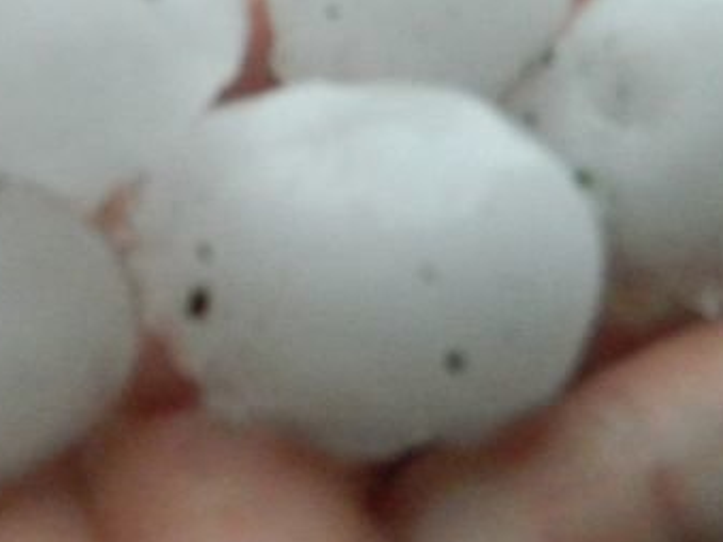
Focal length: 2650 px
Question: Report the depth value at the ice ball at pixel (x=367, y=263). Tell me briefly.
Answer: Around 22.8 cm.

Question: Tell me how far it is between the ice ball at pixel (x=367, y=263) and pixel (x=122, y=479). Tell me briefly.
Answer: Straight line: 3.2 cm.

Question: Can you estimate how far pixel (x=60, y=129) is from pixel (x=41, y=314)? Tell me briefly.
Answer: roughly 1.7 cm

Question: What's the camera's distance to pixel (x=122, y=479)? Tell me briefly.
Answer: That's 24.1 cm.

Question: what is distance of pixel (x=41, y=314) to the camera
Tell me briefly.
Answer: Looks like 23.2 cm.

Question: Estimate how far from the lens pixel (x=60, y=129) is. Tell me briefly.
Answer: I'd estimate 23.5 cm.

